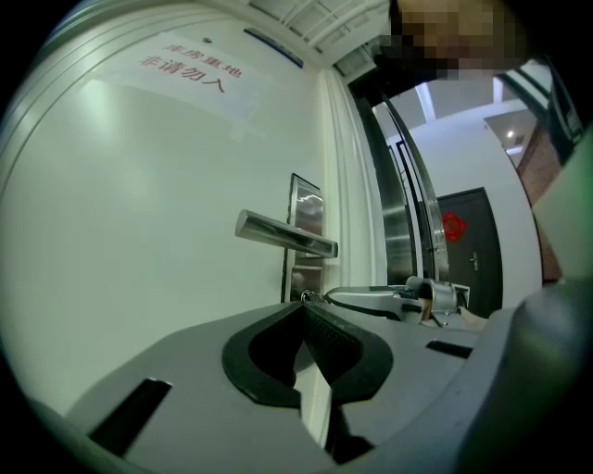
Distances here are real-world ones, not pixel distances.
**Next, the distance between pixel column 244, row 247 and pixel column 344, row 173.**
about 26 centimeters

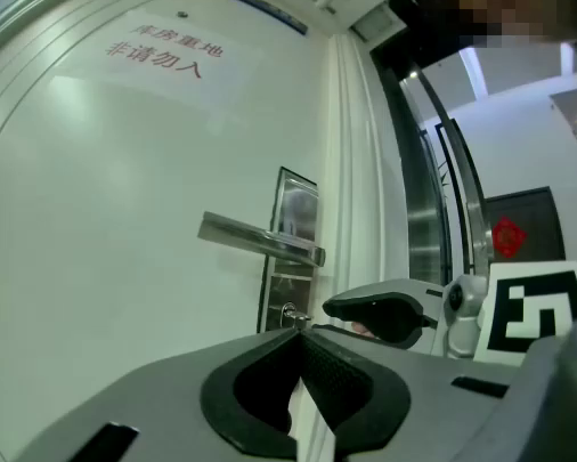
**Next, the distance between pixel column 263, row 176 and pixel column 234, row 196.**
about 5 centimeters

